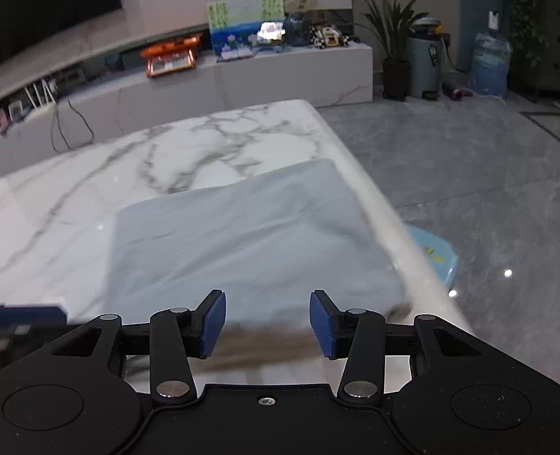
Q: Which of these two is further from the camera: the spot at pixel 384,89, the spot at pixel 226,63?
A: spot at pixel 384,89
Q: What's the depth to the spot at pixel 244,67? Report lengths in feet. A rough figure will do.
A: 4
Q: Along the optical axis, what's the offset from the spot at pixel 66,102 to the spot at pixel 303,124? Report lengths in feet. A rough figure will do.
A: -3
